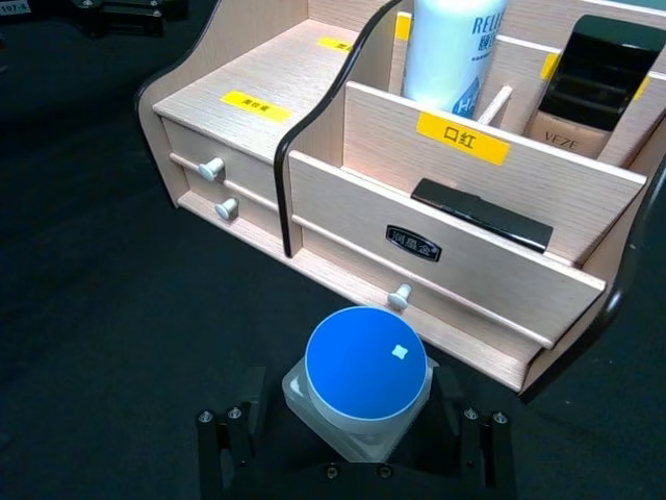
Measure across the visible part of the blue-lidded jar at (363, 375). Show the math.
Physical size ≈ 6.8 cm
Opposite edges: (320, 436), (402, 320)
Apparent size = √((402 − 320)² + (436 − 320)²) = 142 px
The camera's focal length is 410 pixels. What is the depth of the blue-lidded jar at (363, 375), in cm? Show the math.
Depth = focal length × physical size / apparent size = 410 × 6.8 / 142 = 19.6 cm
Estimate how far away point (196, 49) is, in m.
0.269
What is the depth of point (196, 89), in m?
0.273
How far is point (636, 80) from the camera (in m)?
0.183
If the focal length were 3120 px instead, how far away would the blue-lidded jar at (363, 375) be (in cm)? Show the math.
Depth = focal length × physical size / apparent size = 3120 × 6.8 / 142 = 149.4 cm
